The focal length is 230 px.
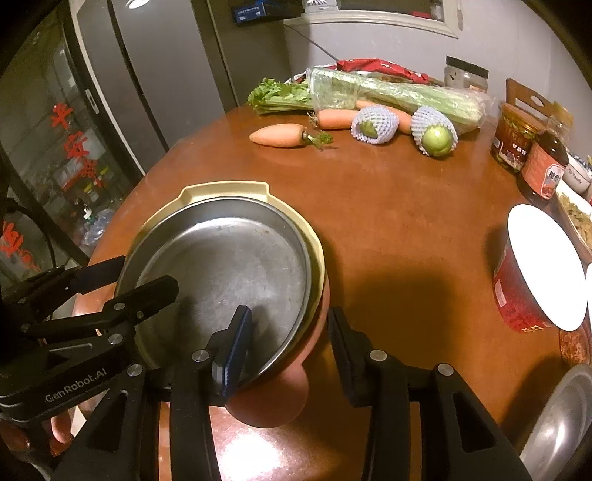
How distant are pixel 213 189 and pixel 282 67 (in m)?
1.220

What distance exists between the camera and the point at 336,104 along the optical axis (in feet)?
0.976

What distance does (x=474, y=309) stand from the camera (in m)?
0.127

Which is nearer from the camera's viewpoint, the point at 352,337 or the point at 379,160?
the point at 352,337

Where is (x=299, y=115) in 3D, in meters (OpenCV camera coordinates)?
(0.013, -0.248, 0.358)

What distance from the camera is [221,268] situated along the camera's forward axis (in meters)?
0.149

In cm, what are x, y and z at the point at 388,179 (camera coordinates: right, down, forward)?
(10.3, -7.8, 22.0)

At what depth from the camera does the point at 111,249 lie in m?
0.226

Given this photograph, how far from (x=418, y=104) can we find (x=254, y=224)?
281mm

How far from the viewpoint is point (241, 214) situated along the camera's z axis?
0.532 ft

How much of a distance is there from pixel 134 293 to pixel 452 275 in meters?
0.218

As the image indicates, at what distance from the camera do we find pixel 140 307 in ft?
0.329

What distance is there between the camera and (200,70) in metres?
0.563

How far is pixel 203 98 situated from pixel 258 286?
0.865 metres

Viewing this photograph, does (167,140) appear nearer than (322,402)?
No

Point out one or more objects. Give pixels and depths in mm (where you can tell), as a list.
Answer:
- fridge (111, 93)
- steel bowl (562, 426)
- red lidded cup (533, 274)
- yellow plate (226, 189): 162 mm
- steel plate (229, 263): 150 mm
- pink dish (274, 400): 94 mm

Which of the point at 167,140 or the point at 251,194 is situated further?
the point at 167,140

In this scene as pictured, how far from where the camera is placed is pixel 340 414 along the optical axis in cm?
10.8
